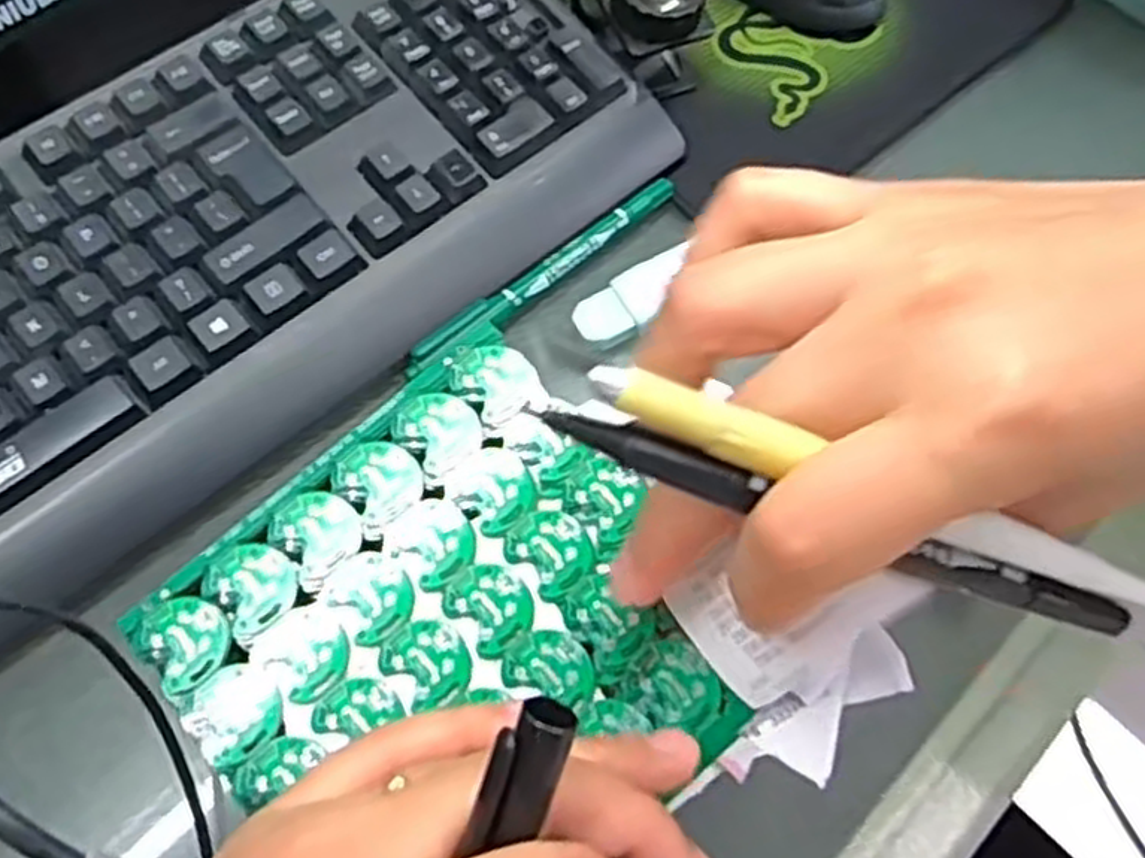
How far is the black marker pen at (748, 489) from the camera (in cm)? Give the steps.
Opposite edges: (534, 413), (1126, 630)
Physical span parallel to the image plane ≈ 12.2 cm
Span in pixels = sqrt((1126 - 534)^2 + (630 - 413)^2) = 631 px
Focal length ≈ 1010 px
Distance = focal length * physical span / span in pixels = 1010 * 12.2 / 631 = 19.5 cm
